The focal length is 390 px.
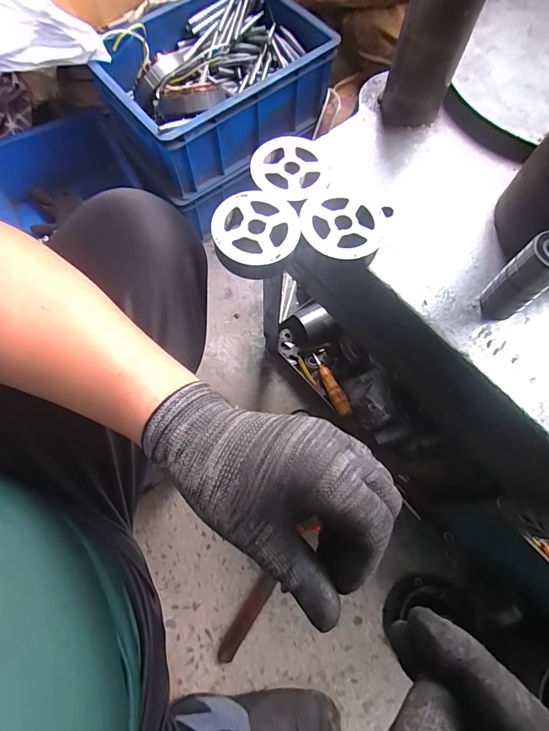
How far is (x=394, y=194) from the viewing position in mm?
403

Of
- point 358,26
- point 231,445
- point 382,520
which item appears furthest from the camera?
point 358,26

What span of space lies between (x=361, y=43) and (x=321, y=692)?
1.207 m

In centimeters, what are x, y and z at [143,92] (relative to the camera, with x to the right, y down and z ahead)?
(-24.4, -50.9, 72.5)

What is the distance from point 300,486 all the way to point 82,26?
828 mm

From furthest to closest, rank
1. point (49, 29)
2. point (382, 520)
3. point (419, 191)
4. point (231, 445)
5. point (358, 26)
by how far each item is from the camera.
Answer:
point (358, 26) → point (49, 29) → point (419, 191) → point (231, 445) → point (382, 520)

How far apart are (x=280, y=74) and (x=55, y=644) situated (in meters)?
0.842

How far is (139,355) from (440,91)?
15.98 inches

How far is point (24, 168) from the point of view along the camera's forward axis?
2.840 feet

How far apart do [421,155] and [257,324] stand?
481 mm

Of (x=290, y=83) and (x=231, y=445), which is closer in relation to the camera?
(x=231, y=445)

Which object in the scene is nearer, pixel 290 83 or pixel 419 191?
pixel 419 191

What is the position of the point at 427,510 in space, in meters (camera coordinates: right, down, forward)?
(0.277, 0.263, 0.703)

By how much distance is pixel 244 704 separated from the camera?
57.9 centimetres

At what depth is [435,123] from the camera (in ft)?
1.416

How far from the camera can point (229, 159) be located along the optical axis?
0.799 metres

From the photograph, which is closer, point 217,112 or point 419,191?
point 419,191

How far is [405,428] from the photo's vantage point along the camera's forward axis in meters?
0.702

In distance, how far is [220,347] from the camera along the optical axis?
2.725 feet

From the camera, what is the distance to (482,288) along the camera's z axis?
363 mm

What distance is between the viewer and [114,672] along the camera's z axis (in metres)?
0.265

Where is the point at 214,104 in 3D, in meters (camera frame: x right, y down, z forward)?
(-0.103, -0.447, 0.666)

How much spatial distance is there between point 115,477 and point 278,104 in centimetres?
74.1
